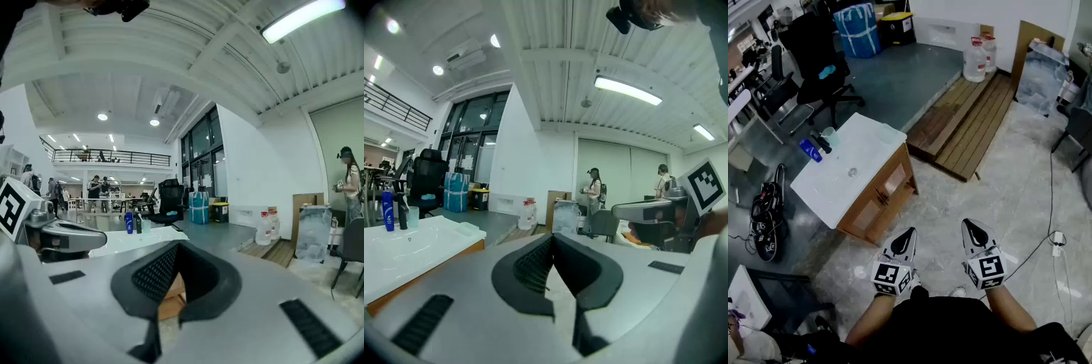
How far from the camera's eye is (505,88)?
128.64 inches

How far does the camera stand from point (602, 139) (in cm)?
273.1

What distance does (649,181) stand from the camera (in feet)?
8.32

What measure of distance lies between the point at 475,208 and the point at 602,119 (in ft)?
12.98

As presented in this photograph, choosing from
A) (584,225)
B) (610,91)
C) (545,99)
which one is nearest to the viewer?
(610,91)

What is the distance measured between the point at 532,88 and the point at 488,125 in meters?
2.47

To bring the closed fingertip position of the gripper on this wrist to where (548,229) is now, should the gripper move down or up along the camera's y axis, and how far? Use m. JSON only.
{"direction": "down", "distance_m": 1.034}

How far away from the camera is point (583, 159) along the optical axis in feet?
9.17

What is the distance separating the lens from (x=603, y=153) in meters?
2.76

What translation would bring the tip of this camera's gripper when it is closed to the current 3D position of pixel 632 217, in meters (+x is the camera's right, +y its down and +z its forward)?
(0.123, 0.005, 0.027)

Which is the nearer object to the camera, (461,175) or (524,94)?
(524,94)

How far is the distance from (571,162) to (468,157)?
3513 mm

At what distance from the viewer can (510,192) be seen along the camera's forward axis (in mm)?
2801

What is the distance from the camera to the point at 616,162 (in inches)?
106.36

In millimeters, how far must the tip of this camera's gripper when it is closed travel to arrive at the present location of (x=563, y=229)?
2192

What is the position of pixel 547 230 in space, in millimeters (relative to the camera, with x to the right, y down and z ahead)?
(18, 1077, 2253)

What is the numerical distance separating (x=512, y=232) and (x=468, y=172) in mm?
2893

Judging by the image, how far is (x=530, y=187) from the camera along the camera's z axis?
109.09 inches

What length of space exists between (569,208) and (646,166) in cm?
286.9

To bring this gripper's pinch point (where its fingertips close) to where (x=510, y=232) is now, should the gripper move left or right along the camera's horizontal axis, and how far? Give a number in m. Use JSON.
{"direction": "left", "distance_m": 0.635}

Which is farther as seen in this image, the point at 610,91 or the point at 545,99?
the point at 545,99

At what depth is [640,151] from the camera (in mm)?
2635

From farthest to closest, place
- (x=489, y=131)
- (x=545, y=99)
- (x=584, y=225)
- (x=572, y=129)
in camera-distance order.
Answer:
(x=489, y=131)
(x=572, y=129)
(x=584, y=225)
(x=545, y=99)

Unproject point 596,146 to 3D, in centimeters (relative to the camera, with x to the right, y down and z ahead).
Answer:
(144.4, -103.1, 279.4)

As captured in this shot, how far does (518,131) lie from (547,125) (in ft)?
2.82

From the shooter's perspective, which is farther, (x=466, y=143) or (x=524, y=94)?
(x=466, y=143)

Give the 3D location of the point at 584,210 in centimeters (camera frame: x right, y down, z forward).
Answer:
(94.2, 70.8, 248.2)
